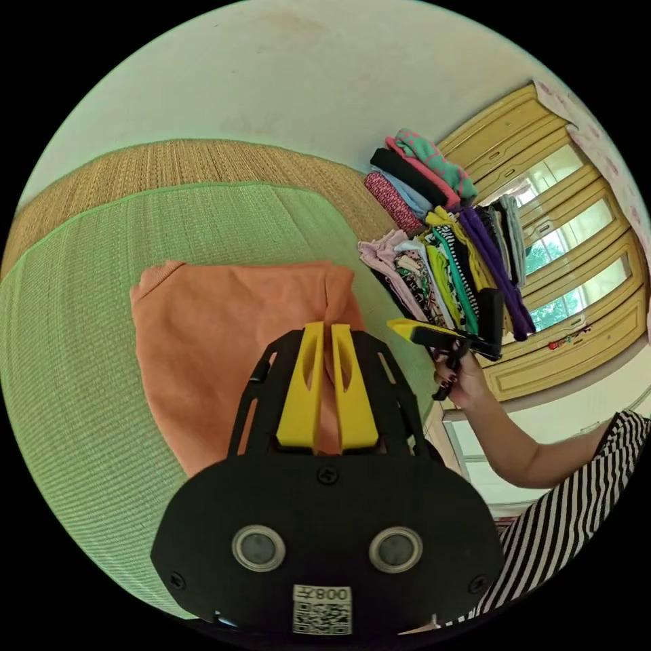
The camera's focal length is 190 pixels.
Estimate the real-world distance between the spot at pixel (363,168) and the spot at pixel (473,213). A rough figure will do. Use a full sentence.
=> The Euclidean distance from the spot at pixel (363,168) to the spot at pixel (473,213) measures 1.09 m.
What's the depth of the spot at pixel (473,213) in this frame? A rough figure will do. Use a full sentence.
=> Along the camera's viewing axis, the spot at pixel (473,213) is 0.44 m out.
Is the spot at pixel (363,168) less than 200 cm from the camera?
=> Yes
